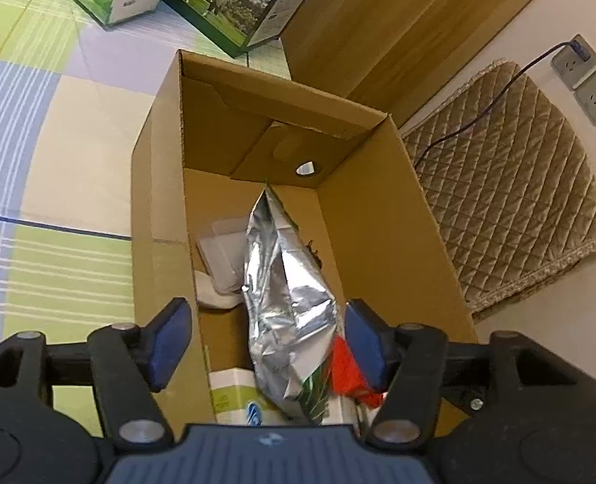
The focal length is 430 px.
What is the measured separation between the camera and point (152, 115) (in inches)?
12.38

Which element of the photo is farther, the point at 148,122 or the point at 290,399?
the point at 148,122

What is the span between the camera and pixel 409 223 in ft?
1.206

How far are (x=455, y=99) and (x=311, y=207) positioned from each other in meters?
0.515

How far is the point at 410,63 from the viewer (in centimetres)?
82.6

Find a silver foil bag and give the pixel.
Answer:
(285, 297)

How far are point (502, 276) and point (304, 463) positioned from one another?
28.38 inches

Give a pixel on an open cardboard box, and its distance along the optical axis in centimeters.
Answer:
(157,204), 26.6 centimeters

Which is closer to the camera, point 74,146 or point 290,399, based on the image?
point 290,399

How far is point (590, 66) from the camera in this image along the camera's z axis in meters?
0.618

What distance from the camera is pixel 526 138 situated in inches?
27.05

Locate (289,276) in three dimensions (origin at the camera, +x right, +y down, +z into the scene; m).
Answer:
(-0.006, 0.024, 0.300)

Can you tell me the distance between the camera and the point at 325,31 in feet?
2.335

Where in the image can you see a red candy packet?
(346, 370)

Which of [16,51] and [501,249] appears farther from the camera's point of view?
[501,249]

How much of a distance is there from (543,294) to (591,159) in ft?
0.834

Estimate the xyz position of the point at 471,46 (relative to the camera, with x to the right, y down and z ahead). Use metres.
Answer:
(0.377, -0.406, 0.810)

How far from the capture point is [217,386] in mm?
237

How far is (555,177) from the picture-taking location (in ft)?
2.087

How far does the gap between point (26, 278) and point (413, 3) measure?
74.3 centimetres
